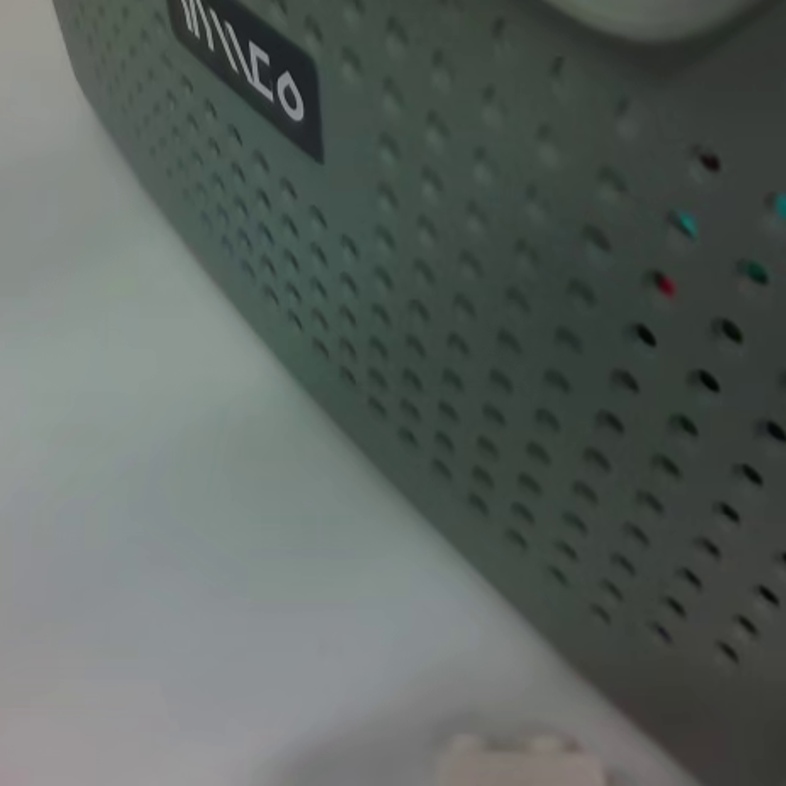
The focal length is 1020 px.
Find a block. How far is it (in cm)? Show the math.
Pixel: (522, 756)
Edge pixels: (436, 760), (598, 760)
Size in the image = 598 - 436 = 162 px
Physical size ≈ 3.1 cm
Depth = focal length × physical size / size in the image = 1020 × 3.1 / 162 = 19.5 cm
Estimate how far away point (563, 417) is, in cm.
16.1
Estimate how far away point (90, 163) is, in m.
0.326
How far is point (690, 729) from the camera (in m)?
0.187
